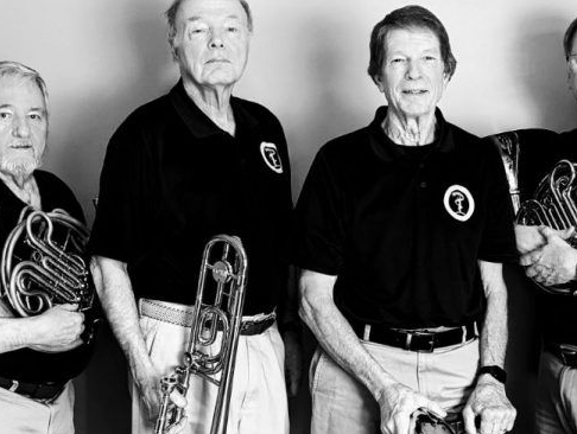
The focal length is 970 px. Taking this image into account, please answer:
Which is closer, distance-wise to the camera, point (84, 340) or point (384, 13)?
point (84, 340)

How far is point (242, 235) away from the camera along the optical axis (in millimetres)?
2720

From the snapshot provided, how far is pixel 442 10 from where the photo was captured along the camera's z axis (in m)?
3.27

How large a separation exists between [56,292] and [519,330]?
1.55 m

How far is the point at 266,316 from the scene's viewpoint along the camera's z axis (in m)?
2.78

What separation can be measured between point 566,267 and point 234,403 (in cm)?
99

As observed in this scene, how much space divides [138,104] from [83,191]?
351 millimetres

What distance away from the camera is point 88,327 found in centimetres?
276

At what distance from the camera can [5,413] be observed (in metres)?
2.67

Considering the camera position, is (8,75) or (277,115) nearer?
(8,75)

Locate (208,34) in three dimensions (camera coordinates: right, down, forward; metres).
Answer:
(-0.22, -0.50, 2.73)

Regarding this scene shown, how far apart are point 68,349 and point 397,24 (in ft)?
4.14

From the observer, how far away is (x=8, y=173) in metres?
2.75

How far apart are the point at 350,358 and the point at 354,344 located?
1.7 inches

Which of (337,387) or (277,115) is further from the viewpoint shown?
(277,115)

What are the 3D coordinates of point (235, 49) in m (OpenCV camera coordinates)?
(-0.14, -0.47, 2.74)

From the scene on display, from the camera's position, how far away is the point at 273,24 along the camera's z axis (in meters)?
3.31

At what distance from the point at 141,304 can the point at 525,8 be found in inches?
63.6

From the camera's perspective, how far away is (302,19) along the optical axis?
3.30 m

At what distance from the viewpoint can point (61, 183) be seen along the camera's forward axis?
9.59 ft

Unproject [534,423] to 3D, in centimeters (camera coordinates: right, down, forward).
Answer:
(82, 69, 314)
